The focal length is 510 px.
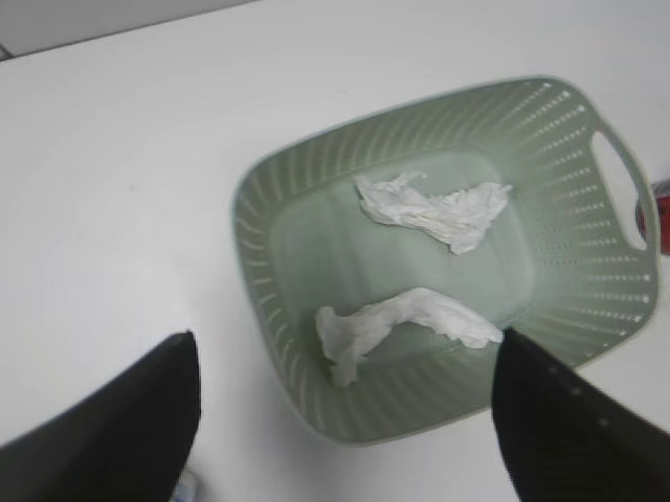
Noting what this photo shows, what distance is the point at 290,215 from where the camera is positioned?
0.340 m

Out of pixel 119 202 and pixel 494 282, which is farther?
pixel 494 282

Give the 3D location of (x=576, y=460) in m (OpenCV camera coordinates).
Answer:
(0.038, 0.036, 0.084)

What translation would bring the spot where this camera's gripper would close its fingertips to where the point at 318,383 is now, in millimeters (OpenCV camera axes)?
(-14, 57, 193)

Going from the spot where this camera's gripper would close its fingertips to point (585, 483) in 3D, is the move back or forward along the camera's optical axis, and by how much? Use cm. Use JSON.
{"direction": "back", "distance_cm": 3.9}

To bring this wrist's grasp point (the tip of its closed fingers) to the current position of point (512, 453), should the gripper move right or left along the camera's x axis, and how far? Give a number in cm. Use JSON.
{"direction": "right", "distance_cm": 3.5}

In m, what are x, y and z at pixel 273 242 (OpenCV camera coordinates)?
(-0.042, 0.004, 0.336)

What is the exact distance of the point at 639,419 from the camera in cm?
8.3

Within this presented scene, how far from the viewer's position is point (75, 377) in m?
0.313

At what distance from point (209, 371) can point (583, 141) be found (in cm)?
26.2

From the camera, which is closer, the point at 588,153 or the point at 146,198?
the point at 588,153

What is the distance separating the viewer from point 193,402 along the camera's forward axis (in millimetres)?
114

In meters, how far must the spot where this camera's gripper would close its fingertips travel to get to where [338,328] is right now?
0.205

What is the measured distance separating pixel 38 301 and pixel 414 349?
0.235 meters

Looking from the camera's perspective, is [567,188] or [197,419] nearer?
[197,419]

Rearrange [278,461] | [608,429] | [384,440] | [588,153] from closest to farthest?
[608,429], [384,440], [588,153], [278,461]

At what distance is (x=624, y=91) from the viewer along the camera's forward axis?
39.7cm

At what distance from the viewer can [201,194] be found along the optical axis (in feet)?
1.106

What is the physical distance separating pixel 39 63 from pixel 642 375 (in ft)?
1.527

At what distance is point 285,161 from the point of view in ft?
0.919

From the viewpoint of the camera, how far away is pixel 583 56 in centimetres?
39.5

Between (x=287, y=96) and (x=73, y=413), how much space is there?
30.1 cm

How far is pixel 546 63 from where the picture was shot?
0.390 meters

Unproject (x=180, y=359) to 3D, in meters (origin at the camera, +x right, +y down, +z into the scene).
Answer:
(-0.032, 0.025, 0.105)

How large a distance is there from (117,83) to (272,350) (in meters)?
0.211

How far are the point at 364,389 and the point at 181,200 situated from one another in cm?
16.7

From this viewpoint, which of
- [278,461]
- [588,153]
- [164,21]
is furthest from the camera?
[164,21]
